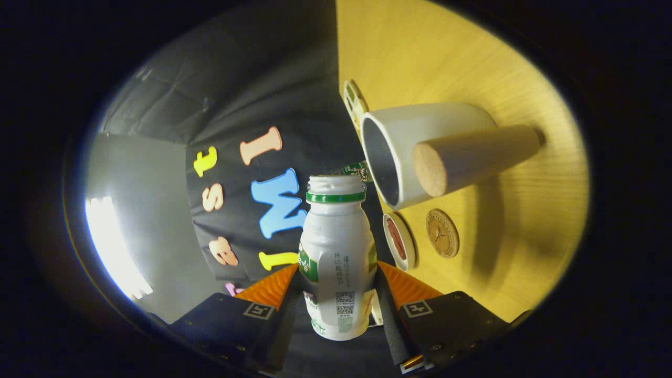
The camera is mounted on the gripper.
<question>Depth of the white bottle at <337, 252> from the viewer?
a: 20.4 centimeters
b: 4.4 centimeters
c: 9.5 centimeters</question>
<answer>c</answer>
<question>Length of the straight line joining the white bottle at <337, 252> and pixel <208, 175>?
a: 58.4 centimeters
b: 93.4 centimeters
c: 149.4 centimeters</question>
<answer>b</answer>
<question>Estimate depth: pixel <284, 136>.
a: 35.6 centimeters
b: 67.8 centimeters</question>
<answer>b</answer>
